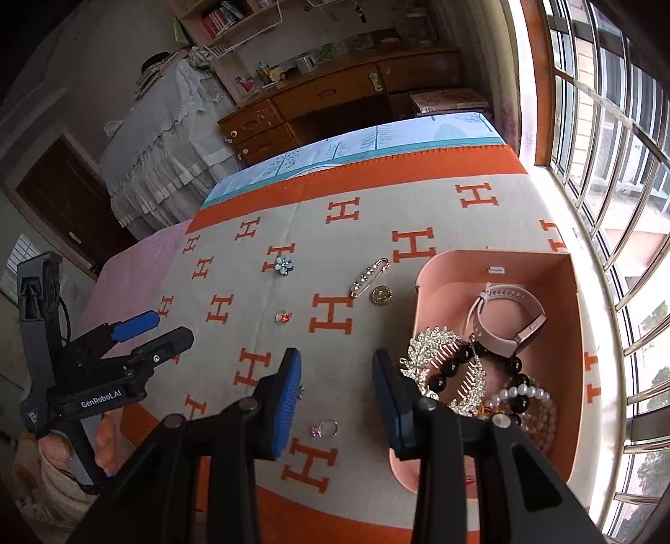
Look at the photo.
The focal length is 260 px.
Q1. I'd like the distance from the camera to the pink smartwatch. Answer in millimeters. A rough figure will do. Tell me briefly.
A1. Depth: 146 mm.

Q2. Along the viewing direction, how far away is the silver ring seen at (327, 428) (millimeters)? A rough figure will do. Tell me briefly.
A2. 197 mm from the camera.

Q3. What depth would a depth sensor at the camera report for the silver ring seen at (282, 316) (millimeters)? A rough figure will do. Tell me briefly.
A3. 276 mm or so.

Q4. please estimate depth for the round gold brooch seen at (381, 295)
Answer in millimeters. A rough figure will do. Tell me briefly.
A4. 242 mm, roughly.

